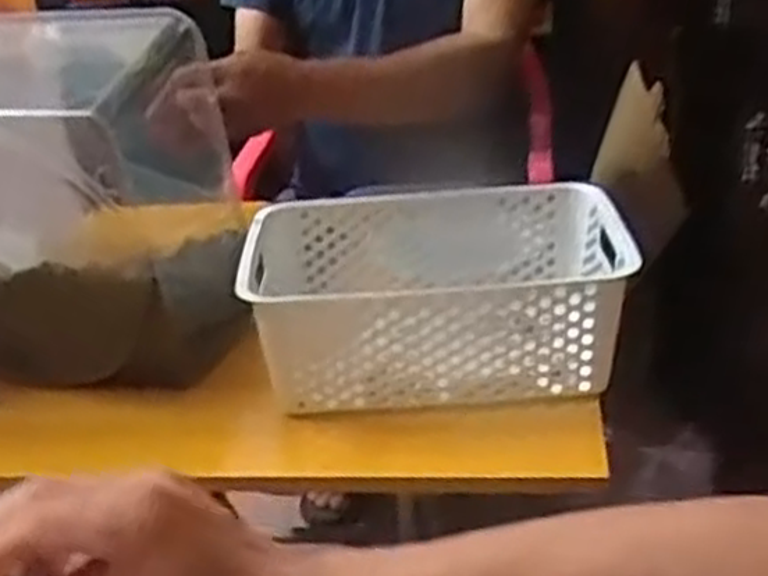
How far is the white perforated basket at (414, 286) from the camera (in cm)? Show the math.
Endpoints: (234, 291), (642, 265)
Real size ≈ 34.9 cm
Size in the image = √((642 − 234)² + (291 − 265)²) = 409 px
Focal length ≈ 1020 px
Distance from the camera = focal length × real size ÷ size in the image = 1020 × 34.9 ÷ 409 = 87.0 cm
